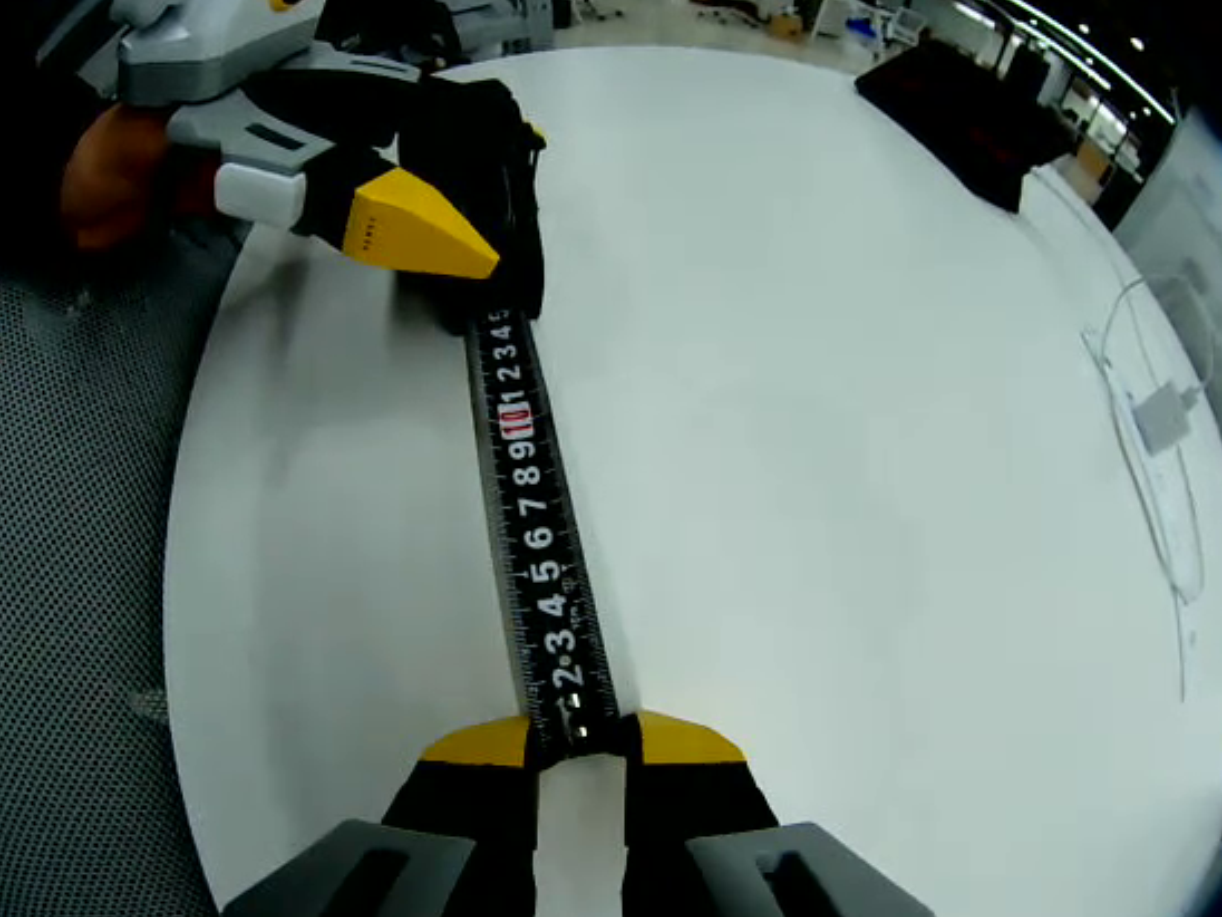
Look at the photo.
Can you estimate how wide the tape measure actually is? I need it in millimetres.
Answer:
23mm
